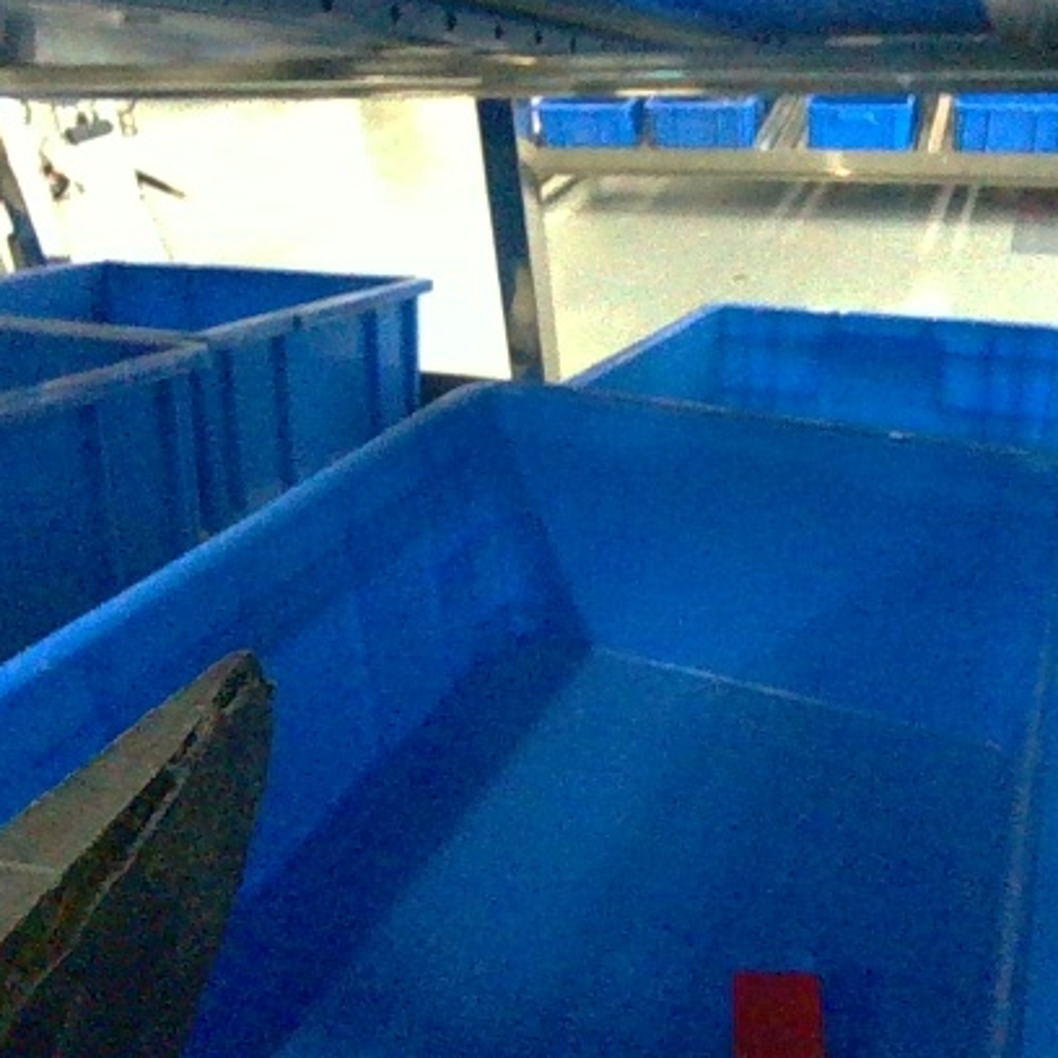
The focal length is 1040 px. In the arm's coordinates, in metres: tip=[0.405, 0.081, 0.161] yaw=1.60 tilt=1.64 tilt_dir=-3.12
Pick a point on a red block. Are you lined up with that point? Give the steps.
Red block: pixel (776, 1004)
Spot straight below the gripper: below the picture
Offset right in the picture ~ 0.027 m
Offset up in the picture ~ 0.162 m
Picture right, in the arm's axes = (cos(yaw), sin(yaw)) = (cos(1.60), sin(1.60)) = (-0.029, 1.000)
Picture up, in the arm's axes = (-sin(yaw), cos(yaw)) = (-1.000, -0.029)
Move = offset right * picture right + offset up * picture up = 0.027 * (-0.029, 1.000) + 0.162 * (-1.000, -0.029) = (-0.163, 0.022) m
New position = tip + move = (0.405, 0.081) + (-0.163, 0.022) = (0.242, 0.103) m
Distance to move = sqrt((-0.163)**2 + 0.022**2) = 0.164 m
Lined up (within 0.02 m)? 0.164 >= 0.02, so no
